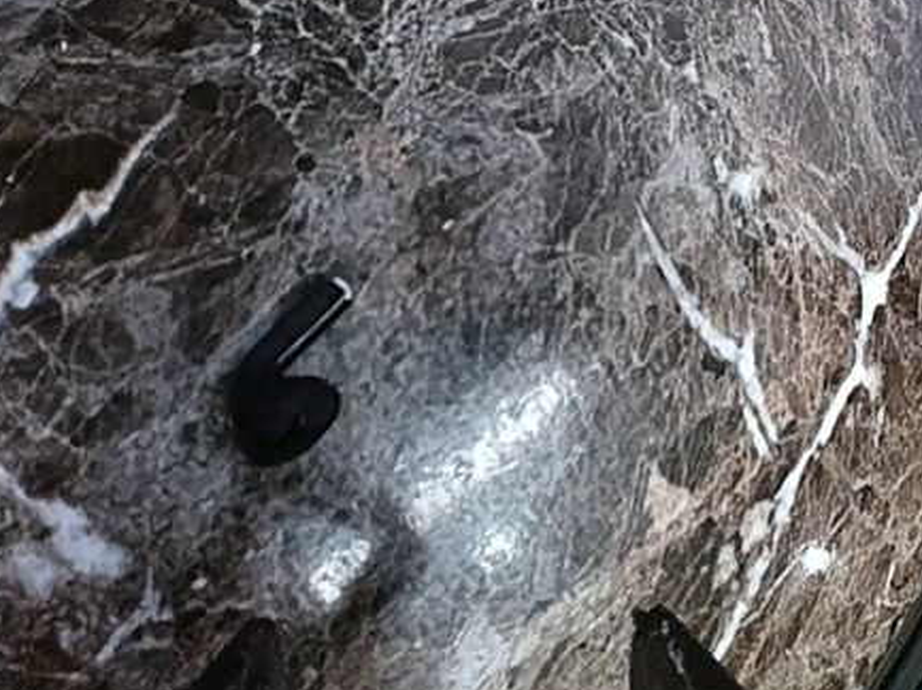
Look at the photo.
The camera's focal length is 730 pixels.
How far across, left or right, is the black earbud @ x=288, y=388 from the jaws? 3cm left
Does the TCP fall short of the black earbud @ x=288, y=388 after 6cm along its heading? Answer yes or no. no
